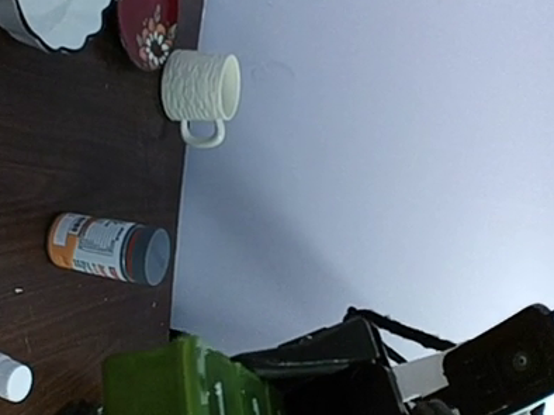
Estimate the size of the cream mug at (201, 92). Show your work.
True span: about 13.7 cm
Edges: (201, 52), (201, 148)
Span in pixels = 148 - 52 = 96 px
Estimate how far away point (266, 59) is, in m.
0.773
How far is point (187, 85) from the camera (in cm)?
60.5
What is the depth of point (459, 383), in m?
0.166
